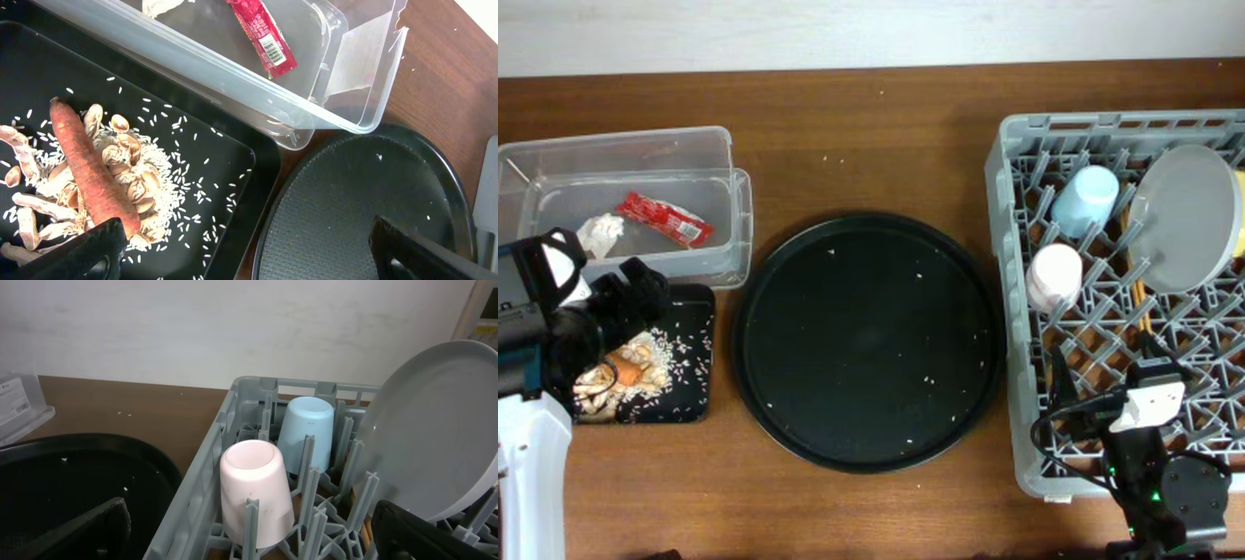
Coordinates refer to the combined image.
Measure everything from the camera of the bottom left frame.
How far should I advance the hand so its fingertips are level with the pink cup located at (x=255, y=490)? 9.8 cm
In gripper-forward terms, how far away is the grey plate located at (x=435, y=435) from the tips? 14.3 cm
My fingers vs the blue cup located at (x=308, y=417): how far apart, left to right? Right by 7.3 cm
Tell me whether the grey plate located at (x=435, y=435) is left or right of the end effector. Right
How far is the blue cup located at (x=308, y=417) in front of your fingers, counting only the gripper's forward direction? 20.8 cm
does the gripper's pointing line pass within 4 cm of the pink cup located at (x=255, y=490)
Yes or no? No
